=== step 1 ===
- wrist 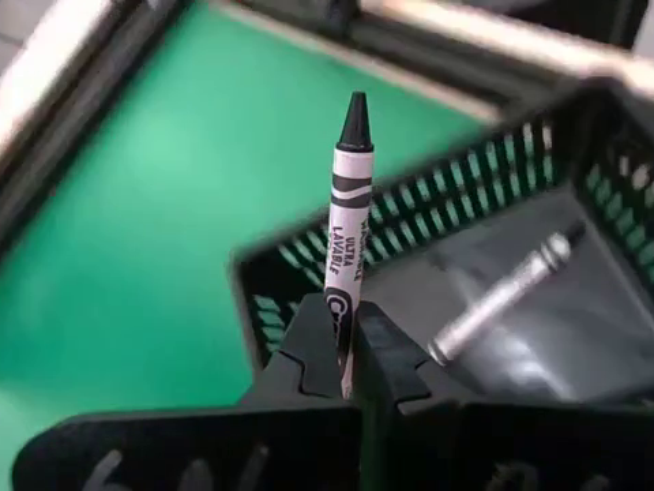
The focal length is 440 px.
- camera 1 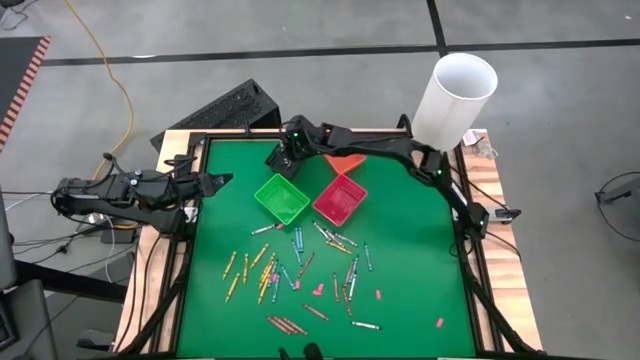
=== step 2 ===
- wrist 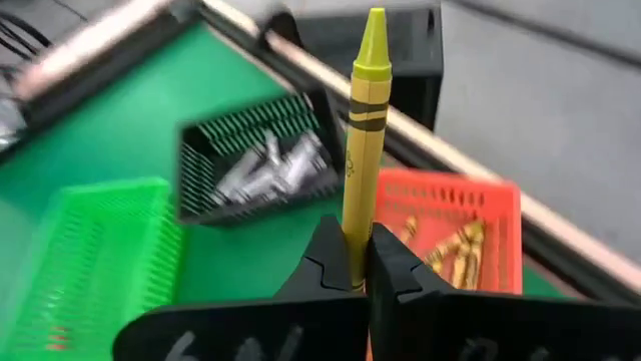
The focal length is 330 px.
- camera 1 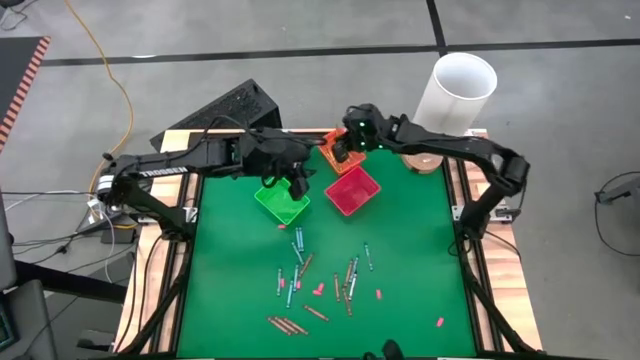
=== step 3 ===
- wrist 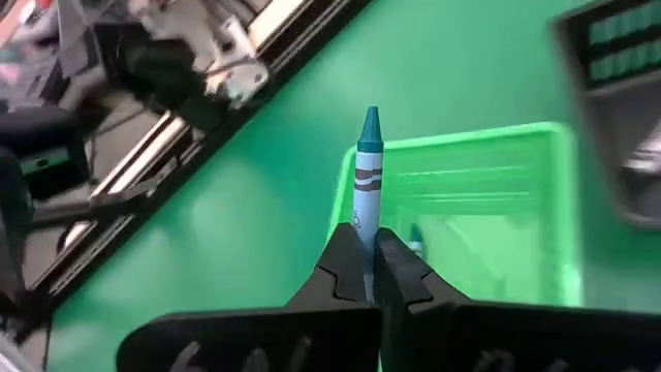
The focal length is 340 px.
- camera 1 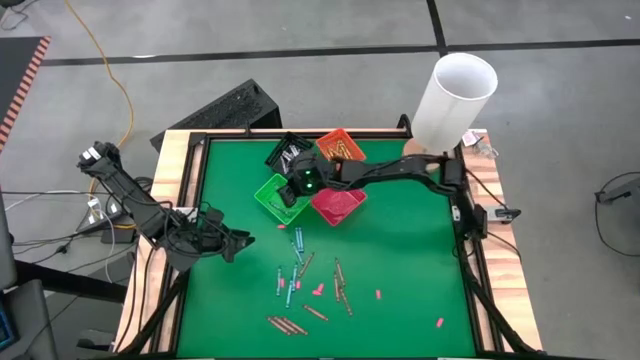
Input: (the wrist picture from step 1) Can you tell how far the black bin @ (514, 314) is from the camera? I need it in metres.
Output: 0.182 m
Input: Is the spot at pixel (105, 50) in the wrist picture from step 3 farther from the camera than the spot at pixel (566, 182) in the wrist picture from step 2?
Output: nope
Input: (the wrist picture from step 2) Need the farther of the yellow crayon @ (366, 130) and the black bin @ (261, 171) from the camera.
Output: the black bin
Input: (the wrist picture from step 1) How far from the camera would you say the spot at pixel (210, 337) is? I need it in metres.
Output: 0.238 m
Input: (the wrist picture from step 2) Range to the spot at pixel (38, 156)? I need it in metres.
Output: 0.419 m
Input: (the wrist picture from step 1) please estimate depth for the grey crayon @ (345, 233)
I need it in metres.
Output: 0.097 m
